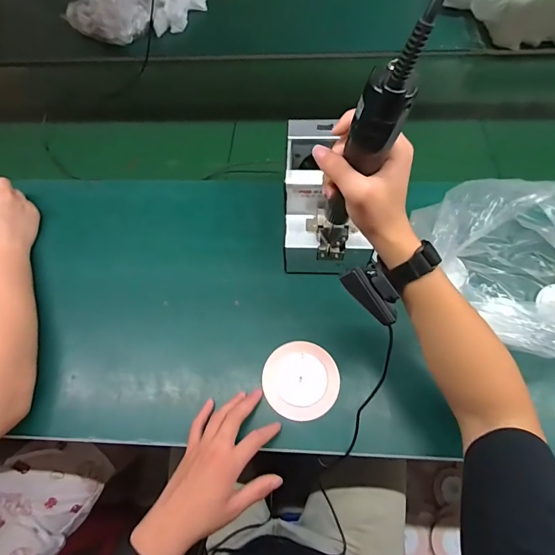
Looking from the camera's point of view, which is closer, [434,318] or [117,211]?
[434,318]

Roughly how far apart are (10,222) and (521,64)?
44.08 inches

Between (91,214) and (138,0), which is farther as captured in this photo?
(138,0)

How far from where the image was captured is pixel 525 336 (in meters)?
0.429

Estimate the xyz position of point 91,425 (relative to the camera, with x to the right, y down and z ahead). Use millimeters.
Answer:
(-243, 193, 482)

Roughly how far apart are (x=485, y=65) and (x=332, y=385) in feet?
2.762

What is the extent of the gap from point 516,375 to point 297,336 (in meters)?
0.264

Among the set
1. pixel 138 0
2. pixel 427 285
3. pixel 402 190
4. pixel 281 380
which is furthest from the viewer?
pixel 138 0

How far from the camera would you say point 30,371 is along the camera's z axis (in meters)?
0.502

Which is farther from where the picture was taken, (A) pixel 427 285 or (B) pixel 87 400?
(B) pixel 87 400

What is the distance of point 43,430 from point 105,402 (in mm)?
82

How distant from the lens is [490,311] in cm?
44.1

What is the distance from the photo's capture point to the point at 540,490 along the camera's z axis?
31.0 centimetres

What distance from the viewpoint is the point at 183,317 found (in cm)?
55.4

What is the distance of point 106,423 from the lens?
482mm

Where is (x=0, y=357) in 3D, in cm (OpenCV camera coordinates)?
(-36.3, 10.4, 48.1)

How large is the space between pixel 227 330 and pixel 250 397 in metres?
0.104

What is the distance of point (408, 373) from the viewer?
49.0cm

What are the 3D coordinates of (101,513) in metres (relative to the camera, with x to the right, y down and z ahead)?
(-0.413, 0.553, 0.871)

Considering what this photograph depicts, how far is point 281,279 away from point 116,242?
0.279 m

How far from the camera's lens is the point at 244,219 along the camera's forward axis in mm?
619

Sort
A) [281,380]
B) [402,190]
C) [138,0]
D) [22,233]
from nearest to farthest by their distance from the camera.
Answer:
1. [402,190]
2. [281,380]
3. [22,233]
4. [138,0]

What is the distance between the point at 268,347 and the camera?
0.528 m
